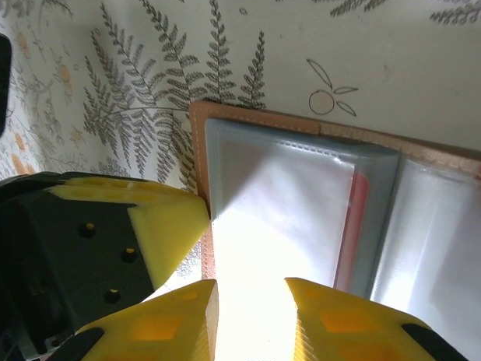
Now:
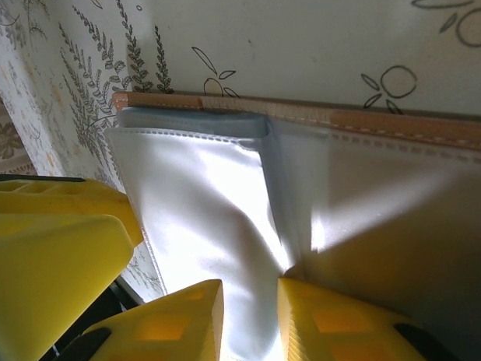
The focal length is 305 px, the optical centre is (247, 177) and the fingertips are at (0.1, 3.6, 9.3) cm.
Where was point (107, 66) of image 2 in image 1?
[167, 58]
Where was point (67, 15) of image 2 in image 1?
out of view
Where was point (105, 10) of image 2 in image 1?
[187, 4]
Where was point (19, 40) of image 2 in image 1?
[16, 9]
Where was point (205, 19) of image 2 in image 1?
[335, 37]
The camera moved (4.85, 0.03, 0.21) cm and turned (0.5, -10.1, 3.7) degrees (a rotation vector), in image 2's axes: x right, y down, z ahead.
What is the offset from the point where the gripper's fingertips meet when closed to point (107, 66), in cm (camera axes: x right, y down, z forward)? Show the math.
Match in image 1: (167, 58)
Lens distortion: small
With the camera's turn undone = (167, 58) rotated by (-0.5, 10.1, -3.7) degrees = (216, 68)
Shift in x = 216 − 107 = 109 px
Pixels from centre = 216 − 247 = -31 px
Depth = (focal length × move right − pixels from centre × move ahead) / shift = (305 × 4.85 − (-31) × 0.21) / 109 = (1479.25 − (-6.51)) / 109 = 1485.76 / 109 = 13.6 cm
Right of the camera = (x − centre x) × depth / focal length = (107 − 247) × 13.6 / 305 = -6.2 cm
Down from the camera = (y − centre y) × depth / focal length = (66 − 177) × 13.6 / 305 = -4.9 cm
From the fingertips = (right, down, depth) − fingertips = (-6.2, -4.9, 13.6) − (0.1, 3.6, 9.3) = (-6.3, -8.5, 4.3) cm
Between the fingers? no
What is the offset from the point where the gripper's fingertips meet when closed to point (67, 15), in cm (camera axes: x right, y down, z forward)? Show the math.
Match in image 1: out of view, so can't triangulate
Estimated depth ≈ 14.4 cm
Right of the camera ≈ -8.6 cm
Down from the camera ≈ -7.8 cm
From the fingertips = (right, down, depth) − fingertips = (-8.6, -7.8, 14.4) − (0.1, 3.6, 9.3) = (-8.7, -11.4, 5.1) cm
Between the fingers? no
